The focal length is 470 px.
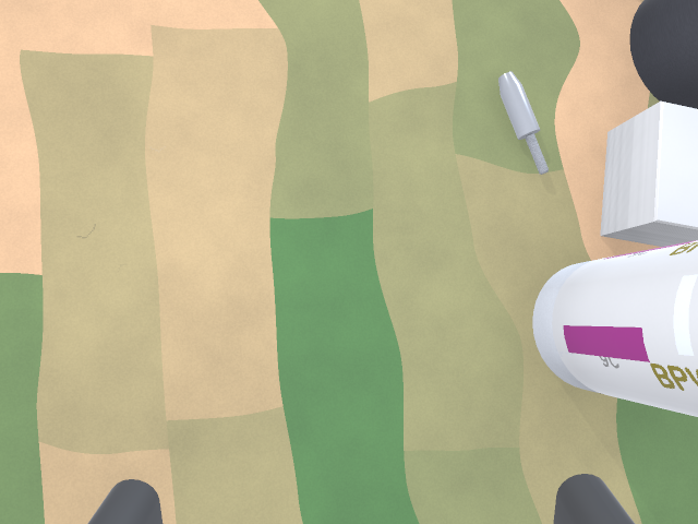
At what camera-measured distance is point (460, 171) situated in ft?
0.664

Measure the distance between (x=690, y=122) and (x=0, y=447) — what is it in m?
0.284

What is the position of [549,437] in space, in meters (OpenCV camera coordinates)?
(0.082, 0.072, 0.194)

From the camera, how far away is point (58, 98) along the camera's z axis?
18.4cm

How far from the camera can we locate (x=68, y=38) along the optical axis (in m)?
0.188

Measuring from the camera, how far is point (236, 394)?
0.180 metres

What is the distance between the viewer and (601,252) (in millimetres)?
206

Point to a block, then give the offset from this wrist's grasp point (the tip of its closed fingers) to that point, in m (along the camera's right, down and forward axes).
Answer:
(652,177), offset (0.115, -0.093, 0.067)

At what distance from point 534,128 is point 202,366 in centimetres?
16.7

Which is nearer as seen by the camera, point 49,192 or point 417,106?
point 49,192

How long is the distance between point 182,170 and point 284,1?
0.281ft

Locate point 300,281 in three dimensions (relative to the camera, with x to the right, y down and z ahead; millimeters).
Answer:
(-19, 8, 188)

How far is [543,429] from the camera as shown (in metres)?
0.194

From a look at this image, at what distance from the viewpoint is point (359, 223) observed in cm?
19.4

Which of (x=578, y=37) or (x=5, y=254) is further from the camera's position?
(x=578, y=37)

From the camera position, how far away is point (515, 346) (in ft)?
0.644

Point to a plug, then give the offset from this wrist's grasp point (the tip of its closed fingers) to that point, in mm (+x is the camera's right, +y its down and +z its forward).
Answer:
(521,116), offset (71, -122, 86)

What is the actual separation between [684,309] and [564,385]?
0.275ft
